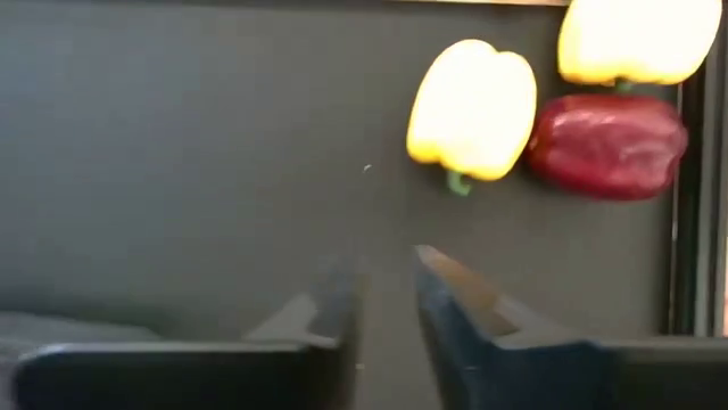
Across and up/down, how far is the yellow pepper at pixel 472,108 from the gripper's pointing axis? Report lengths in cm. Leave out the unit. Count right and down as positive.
5.5, -3.2
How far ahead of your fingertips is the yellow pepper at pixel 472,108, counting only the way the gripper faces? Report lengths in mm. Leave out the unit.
134
